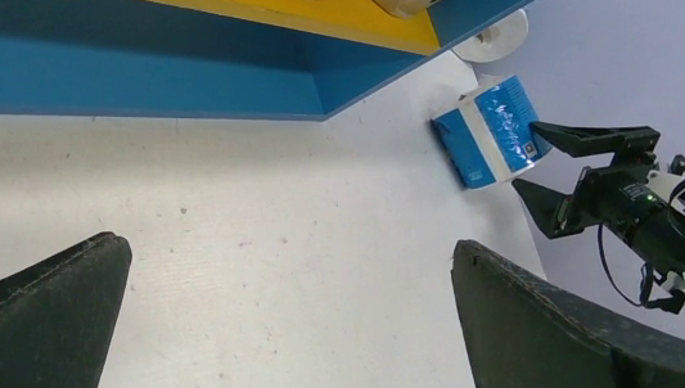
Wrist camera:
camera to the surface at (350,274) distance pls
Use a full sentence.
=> The distance from the camera to the surface at (350,274) comes out to 497 mm.
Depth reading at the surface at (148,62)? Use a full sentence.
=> From the viewpoint of this photo, the surface at (148,62) is 395 mm away.
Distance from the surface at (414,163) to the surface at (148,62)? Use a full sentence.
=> The Euclidean distance from the surface at (148,62) to the surface at (414,163) measures 337 mm.
